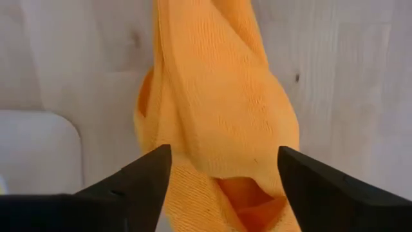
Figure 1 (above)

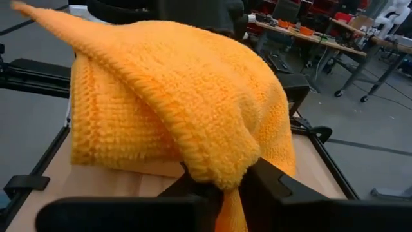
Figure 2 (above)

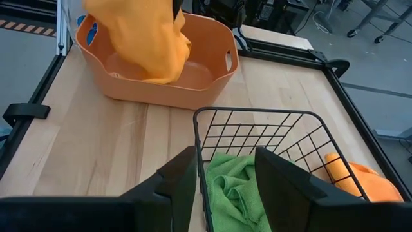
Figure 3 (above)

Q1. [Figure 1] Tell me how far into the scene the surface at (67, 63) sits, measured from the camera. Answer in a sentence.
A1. Looking through the camera, the surface at (67, 63) is about 5.9 inches away.

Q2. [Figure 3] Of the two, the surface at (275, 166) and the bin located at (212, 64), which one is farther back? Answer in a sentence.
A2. Measured from the camera, the farther of the surface at (275, 166) and the bin located at (212, 64) is the bin located at (212, 64).

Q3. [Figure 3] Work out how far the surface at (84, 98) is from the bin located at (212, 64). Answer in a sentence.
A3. The estimated distance from the bin located at (212, 64) to the surface at (84, 98) is 11.2 inches.

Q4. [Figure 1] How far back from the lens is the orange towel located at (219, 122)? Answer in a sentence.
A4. The orange towel located at (219, 122) sits 4.4 inches from the camera.

